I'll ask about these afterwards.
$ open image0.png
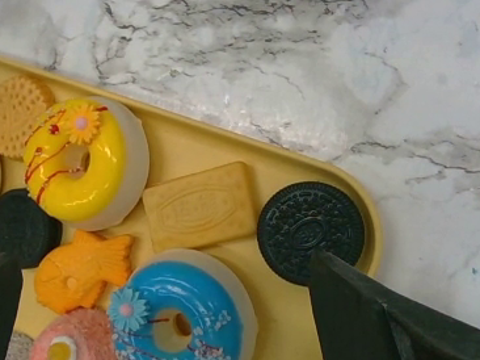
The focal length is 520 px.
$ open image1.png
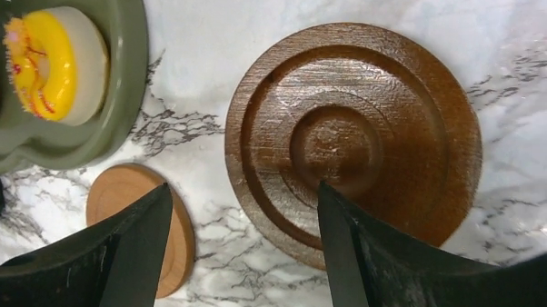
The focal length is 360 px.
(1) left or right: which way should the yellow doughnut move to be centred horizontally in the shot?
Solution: Right
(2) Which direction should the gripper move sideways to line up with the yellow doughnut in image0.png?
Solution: Left
